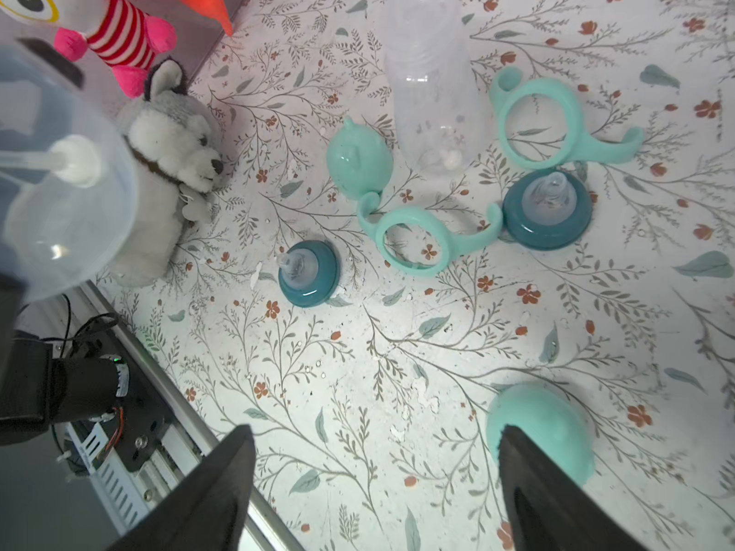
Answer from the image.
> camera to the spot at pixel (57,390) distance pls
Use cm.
31.9 centimetres
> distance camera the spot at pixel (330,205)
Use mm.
349 millimetres
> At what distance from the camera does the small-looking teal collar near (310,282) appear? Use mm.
308 millimetres
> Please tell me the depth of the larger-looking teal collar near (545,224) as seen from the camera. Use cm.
24.3 centimetres
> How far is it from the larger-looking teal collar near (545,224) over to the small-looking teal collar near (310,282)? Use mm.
215 millimetres
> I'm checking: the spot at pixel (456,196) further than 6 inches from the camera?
yes
